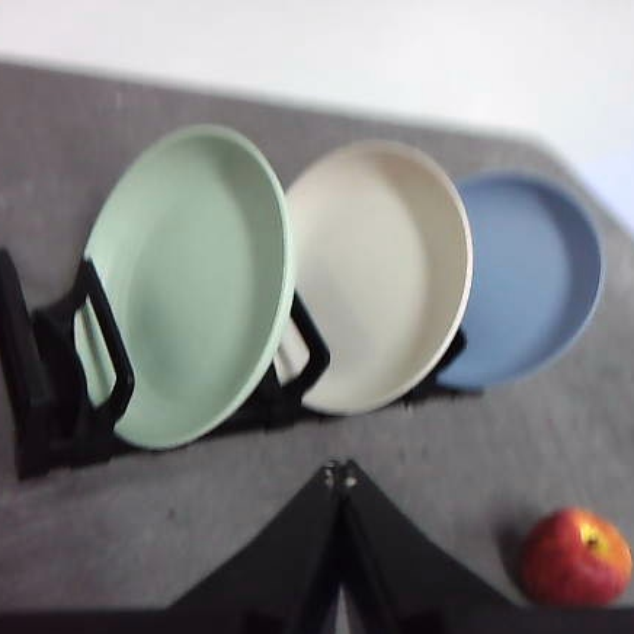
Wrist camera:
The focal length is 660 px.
Operator check: the green plate at pixel 189,285 left or right of TCP?
Answer:
left
What's the approach-axis offset to the green plate at pixel 189,285 from the fingertips? Answer in m.
Answer:
0.295
